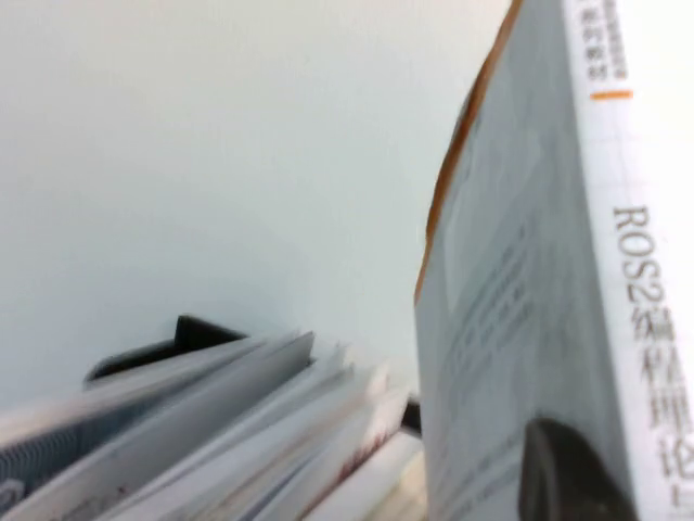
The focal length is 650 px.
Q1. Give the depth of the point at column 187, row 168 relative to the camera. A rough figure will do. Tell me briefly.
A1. About 434 mm from the camera.

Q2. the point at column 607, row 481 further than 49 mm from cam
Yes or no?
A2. Yes

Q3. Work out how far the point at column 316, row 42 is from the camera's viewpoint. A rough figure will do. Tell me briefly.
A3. About 465 mm from the camera.

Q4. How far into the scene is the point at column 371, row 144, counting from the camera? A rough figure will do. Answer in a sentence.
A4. It's about 460 mm away.

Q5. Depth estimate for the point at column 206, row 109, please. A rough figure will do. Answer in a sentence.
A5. Its depth is about 443 mm.

